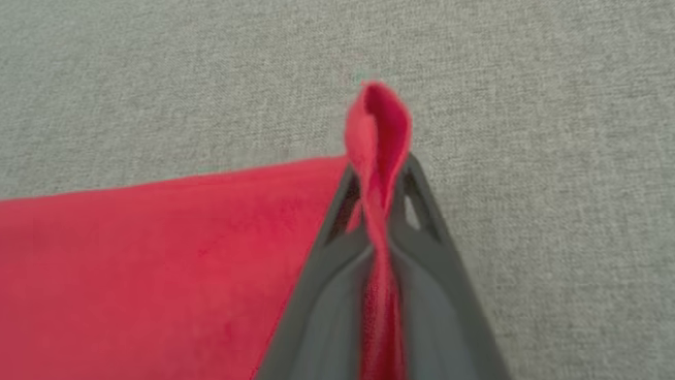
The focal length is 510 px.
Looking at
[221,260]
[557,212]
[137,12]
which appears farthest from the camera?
[137,12]

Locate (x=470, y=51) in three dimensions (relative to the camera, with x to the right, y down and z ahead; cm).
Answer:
(4.7, -4.8, 17.2)

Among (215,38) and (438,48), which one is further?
(215,38)

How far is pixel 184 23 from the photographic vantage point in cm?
23.1

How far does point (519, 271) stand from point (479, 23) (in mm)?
90

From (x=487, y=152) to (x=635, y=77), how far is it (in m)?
0.051

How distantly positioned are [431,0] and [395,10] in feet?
0.047

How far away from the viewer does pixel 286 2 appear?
8.46 inches

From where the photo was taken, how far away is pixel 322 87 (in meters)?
0.186

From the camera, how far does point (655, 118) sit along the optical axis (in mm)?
143

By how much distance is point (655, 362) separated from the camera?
0.122 metres

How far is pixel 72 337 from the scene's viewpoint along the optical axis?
6.91 inches

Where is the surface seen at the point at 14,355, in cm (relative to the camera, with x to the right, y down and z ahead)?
(-10.6, 5.4, 17.9)

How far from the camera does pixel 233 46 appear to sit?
211 mm

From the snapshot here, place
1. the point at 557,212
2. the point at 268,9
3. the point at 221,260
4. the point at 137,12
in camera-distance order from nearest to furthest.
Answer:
the point at 557,212
the point at 221,260
the point at 268,9
the point at 137,12

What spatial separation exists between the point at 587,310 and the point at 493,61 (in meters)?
0.083

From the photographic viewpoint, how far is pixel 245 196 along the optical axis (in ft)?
0.575

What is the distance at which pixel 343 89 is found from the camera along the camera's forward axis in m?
0.183

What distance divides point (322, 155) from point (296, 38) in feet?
0.191

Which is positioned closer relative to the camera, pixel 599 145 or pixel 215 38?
pixel 599 145

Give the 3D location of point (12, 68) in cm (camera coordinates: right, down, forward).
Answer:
(-16.6, -6.2, 26.1)

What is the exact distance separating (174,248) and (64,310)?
0.044 metres
